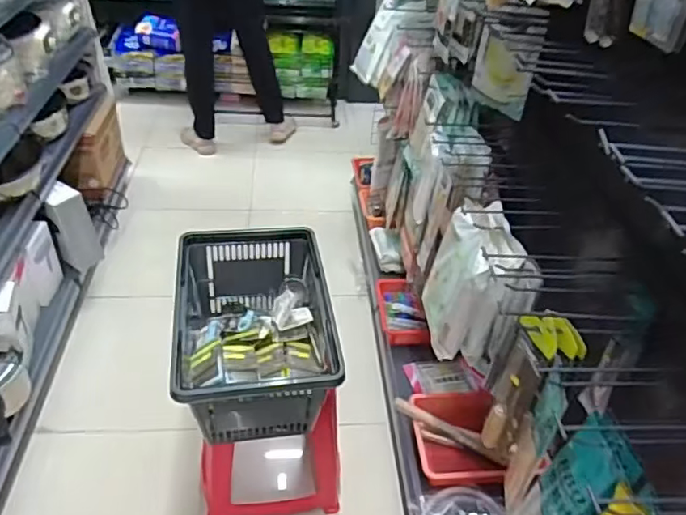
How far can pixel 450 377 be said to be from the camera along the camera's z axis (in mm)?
1822

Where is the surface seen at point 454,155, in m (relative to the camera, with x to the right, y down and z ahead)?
(0.300, -0.276, 1.543)

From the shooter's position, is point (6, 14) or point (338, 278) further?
point (338, 278)

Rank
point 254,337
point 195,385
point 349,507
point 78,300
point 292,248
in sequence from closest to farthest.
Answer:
point 195,385, point 254,337, point 292,248, point 349,507, point 78,300

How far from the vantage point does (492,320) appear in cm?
129.2

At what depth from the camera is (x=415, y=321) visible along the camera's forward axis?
6.447ft

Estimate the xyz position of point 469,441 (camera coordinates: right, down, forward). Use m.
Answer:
(0.347, 0.504, 1.567)

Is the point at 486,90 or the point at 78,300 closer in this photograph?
the point at 486,90

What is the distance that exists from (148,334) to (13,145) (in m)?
0.86

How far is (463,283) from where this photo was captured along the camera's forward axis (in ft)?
4.18

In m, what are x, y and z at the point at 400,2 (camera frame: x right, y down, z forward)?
(0.203, -0.909, 2.035)

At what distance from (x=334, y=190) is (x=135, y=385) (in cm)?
134.2

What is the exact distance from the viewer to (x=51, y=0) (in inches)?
82.71

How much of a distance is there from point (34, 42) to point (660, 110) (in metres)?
1.91

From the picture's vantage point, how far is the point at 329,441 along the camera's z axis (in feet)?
4.89

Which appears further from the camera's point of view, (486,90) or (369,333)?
(369,333)

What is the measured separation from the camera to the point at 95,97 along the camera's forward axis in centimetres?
244.0

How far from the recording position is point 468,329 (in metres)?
1.31

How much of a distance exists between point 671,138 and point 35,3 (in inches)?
80.18

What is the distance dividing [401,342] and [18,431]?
117.7 cm

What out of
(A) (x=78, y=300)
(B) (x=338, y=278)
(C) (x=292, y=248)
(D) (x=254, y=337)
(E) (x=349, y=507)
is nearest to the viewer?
(D) (x=254, y=337)

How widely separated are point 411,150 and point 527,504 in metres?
1.14

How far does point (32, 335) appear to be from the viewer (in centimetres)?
187.7
